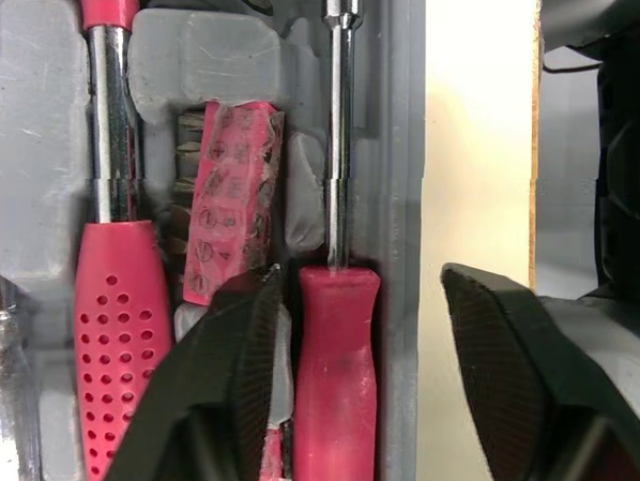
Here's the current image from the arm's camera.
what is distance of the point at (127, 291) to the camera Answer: about 0.099 m
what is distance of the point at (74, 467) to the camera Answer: about 0.108 m
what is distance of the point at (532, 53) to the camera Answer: about 0.128 m
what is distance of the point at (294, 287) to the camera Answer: about 0.109 m
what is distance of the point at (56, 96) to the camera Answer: about 0.097 m
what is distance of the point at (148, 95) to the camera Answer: about 0.099 m
